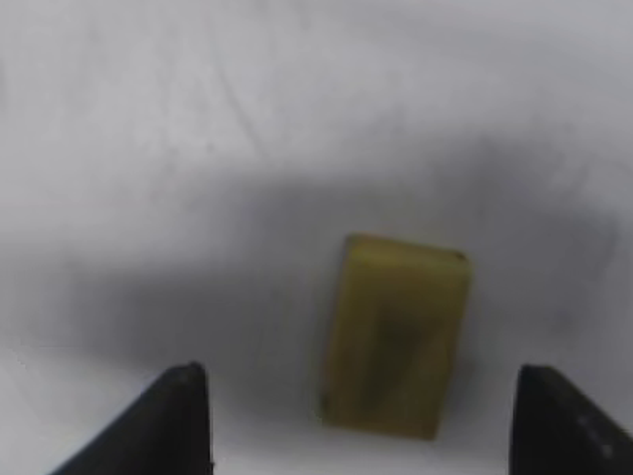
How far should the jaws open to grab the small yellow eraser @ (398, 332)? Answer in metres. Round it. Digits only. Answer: 0.02
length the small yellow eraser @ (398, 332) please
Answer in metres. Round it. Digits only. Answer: 0.03
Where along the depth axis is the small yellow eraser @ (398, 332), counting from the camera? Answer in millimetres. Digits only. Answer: 129
